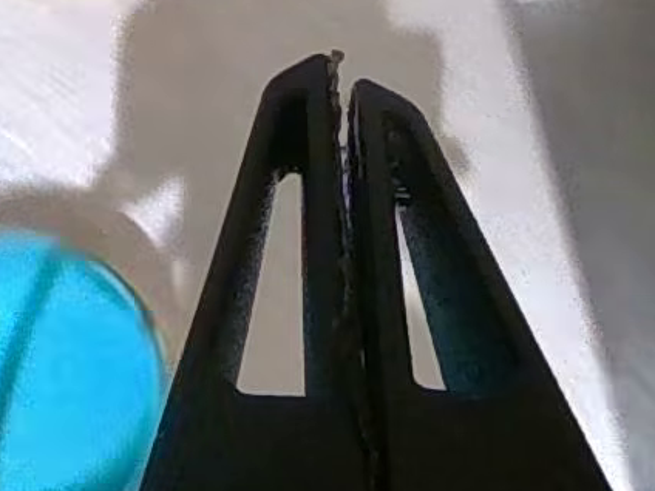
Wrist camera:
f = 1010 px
> Given 0.3 metres, is point (462, 65) nearer the camera than that? (yes/no)
No.
> Distance of point (61, 428) from the lens?
The depth is 0.374 metres.
> Tell me how far it is between point (22, 155) and point (581, 264).
About 0.228 metres apart.
> Using depth, how far is point (580, 277) from point (108, 51)?
Estimated: 0.209 metres.
> In this picture, how far from the camera is point (22, 155)?
I'd say 0.400 metres.
> Tell me the distance from the viewpoint to point (113, 436).
I'd estimate 0.373 metres.
